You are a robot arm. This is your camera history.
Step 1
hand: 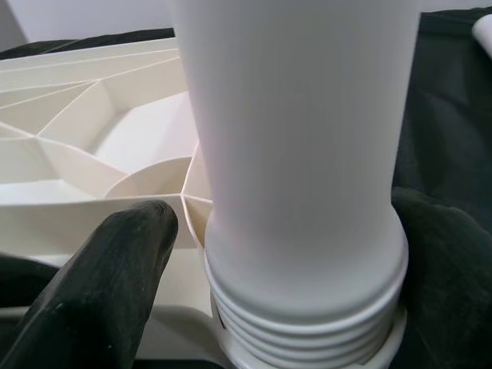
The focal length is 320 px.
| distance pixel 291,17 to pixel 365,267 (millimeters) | 49 |
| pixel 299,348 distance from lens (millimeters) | 63 |
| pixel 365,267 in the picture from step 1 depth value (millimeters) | 65 |
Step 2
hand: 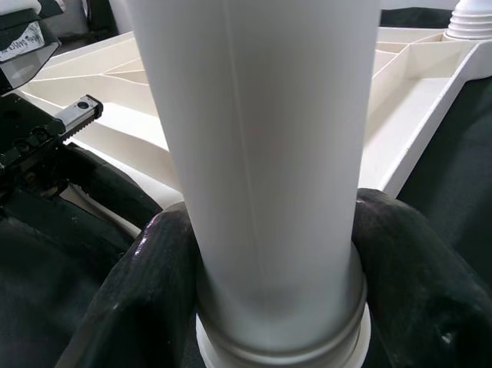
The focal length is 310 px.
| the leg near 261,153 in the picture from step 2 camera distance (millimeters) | 53 |
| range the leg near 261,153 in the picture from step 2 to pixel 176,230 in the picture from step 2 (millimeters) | 28 |
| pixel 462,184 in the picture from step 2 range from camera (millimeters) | 184 |
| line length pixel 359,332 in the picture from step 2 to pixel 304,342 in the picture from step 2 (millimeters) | 17 |
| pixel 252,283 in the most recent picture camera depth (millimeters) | 63 |
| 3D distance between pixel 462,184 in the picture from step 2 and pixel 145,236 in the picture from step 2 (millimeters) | 192 |
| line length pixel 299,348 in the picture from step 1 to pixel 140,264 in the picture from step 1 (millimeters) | 37 |
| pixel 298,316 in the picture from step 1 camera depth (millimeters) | 62 |
